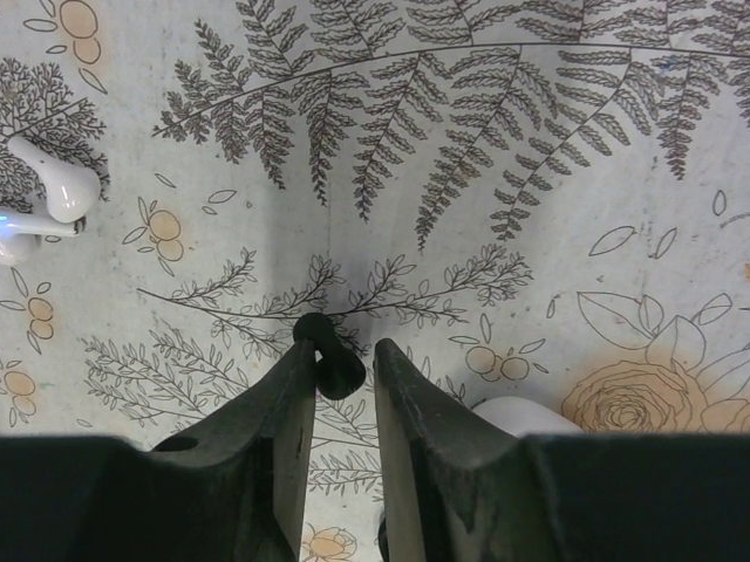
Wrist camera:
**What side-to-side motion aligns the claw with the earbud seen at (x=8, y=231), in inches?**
left: 4.0

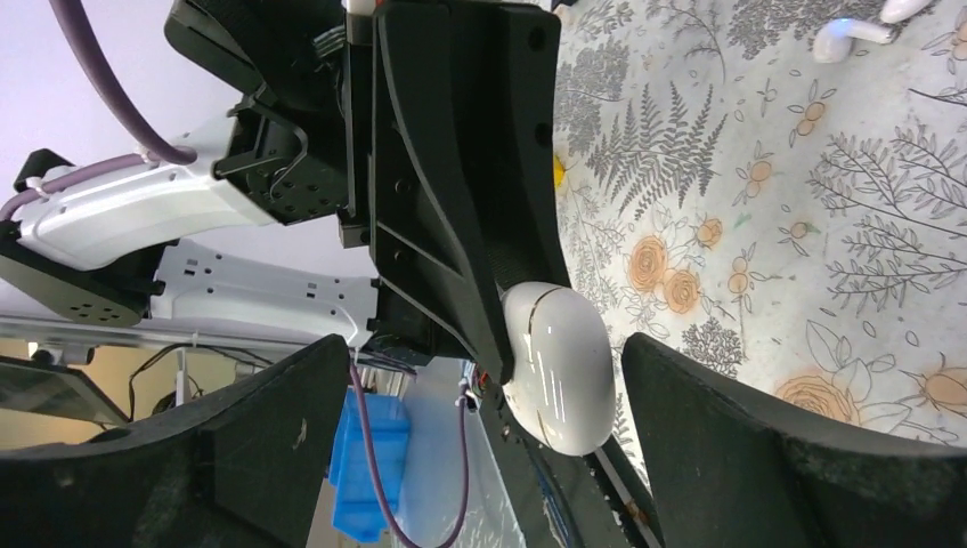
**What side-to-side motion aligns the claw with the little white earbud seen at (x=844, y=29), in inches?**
right: 6.3

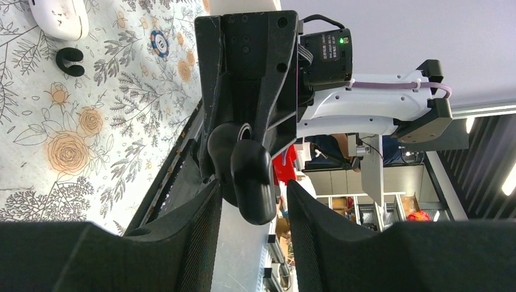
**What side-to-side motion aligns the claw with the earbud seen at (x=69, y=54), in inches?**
left: 7.0

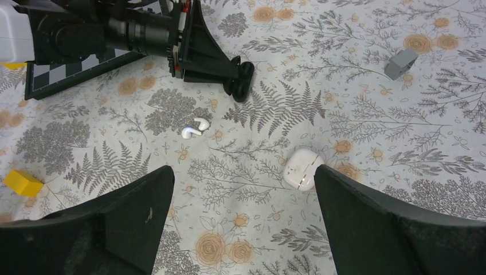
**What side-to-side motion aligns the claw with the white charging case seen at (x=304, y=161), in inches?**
right: 3.1

